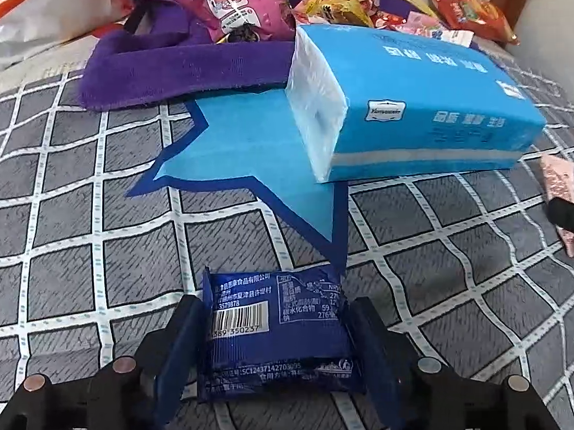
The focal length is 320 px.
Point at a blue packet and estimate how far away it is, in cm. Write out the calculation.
Position in the image: (275, 331)
Endpoints: (206, 335), (344, 327)
Apparent size = sqrt((344 - 206)**2 + (335 - 327)**2) = 138 px
Actual size ~ 4.7 cm
Depth = focal length * actual size / apparent size = 320 * 4.7 / 138 = 10.9 cm
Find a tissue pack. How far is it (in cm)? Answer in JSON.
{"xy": [380, 102], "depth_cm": 12.6}
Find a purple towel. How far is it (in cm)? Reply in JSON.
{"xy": [177, 60], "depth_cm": 17.5}
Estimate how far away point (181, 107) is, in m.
0.194
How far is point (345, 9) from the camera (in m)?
0.215
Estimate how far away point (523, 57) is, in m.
0.464
